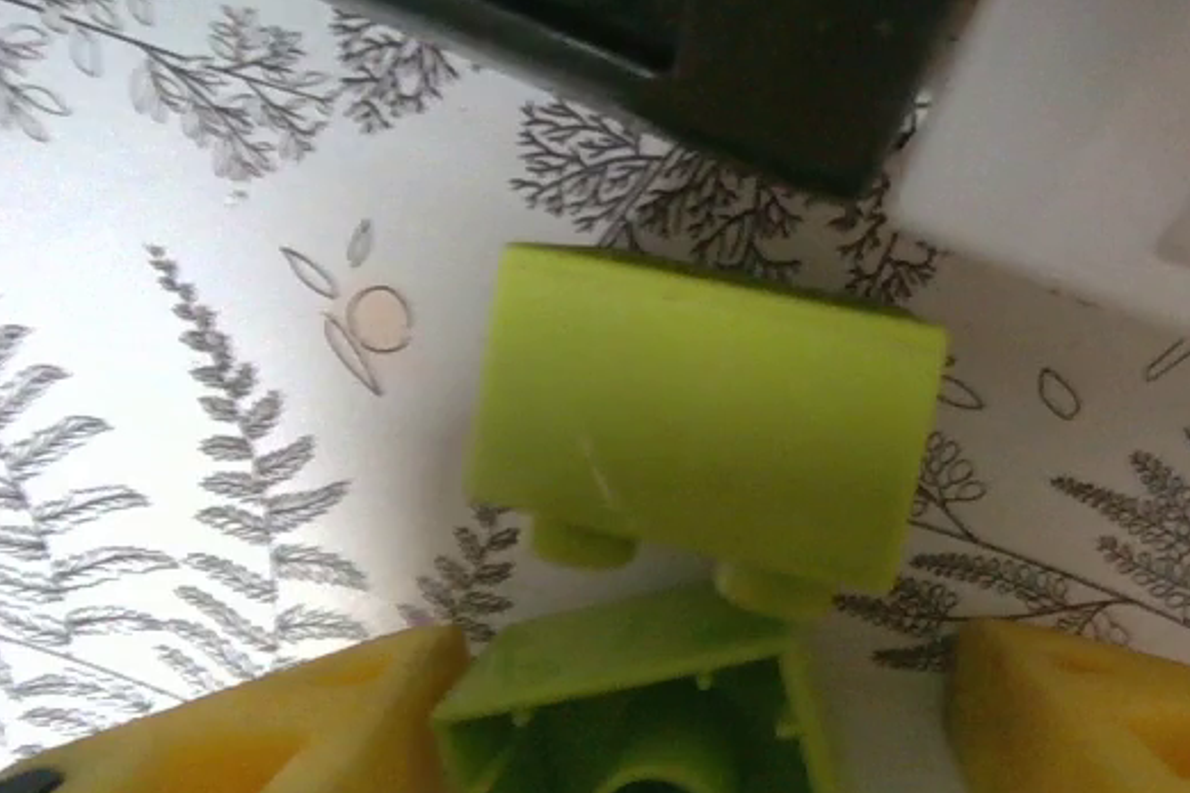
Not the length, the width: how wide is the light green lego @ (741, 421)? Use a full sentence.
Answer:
The width across the light green lego @ (741, 421) works out to 1.9 centimeters.
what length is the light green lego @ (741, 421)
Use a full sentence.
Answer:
Along its longest axis, the light green lego @ (741, 421) measures 3.1 centimeters.
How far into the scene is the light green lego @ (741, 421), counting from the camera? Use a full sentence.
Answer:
The distance between the lens and the light green lego @ (741, 421) is 6.2 centimeters.
